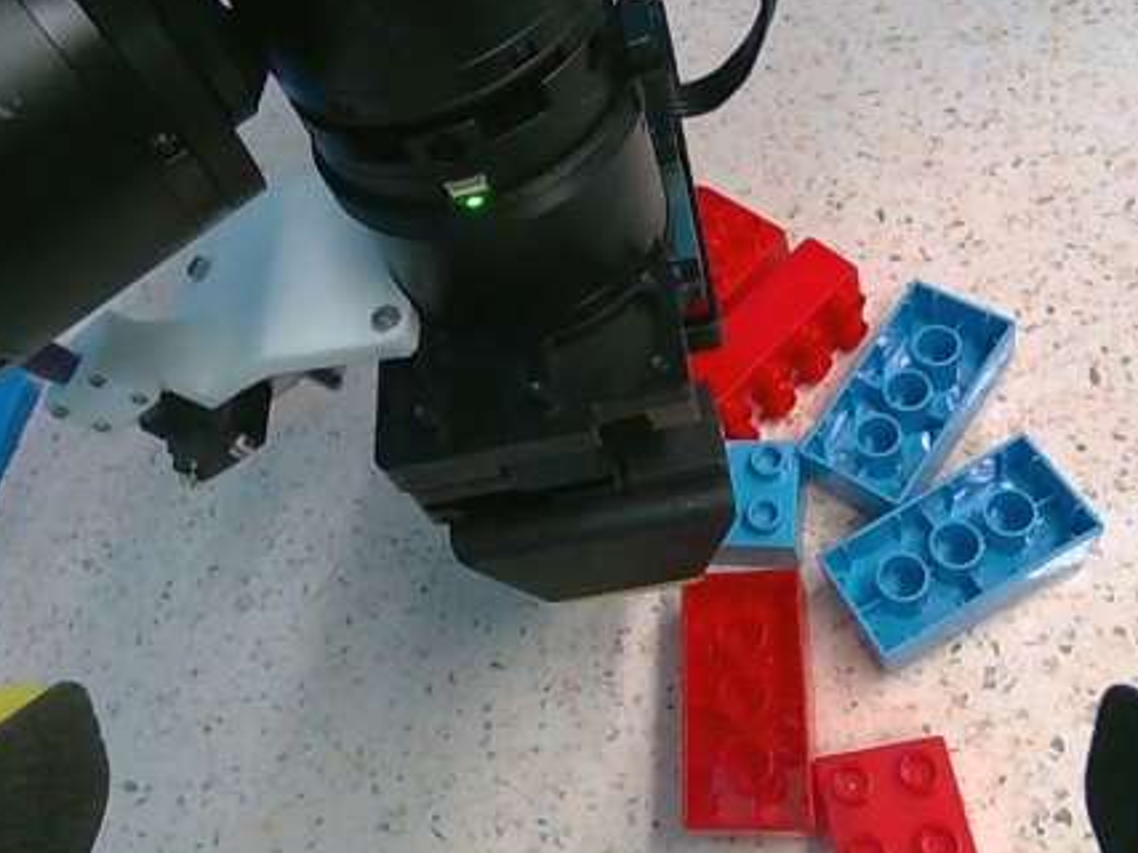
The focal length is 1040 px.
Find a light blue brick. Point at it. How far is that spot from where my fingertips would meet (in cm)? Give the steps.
Where the fingertips would meet: pixel (594, 747), depth ≈ 9.3 cm
Light blue brick: pixel (934, 366), depth ≈ 28.6 cm
Ahead = object depth - fingertip depth = 28.6 - 9.3 = 19.3 cm
Right of the fingertips ≈ 9.6 cm
Down from the fingertips ≈ -3.4 cm
Distance = sqrt(ahead^2 + right^2 + down^2) = sqrt(19.3^2 + 9.6^2 + (-3.4)^2) = 21.8 cm
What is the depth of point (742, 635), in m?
0.269
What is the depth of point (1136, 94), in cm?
33.7
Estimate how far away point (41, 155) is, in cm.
12.0
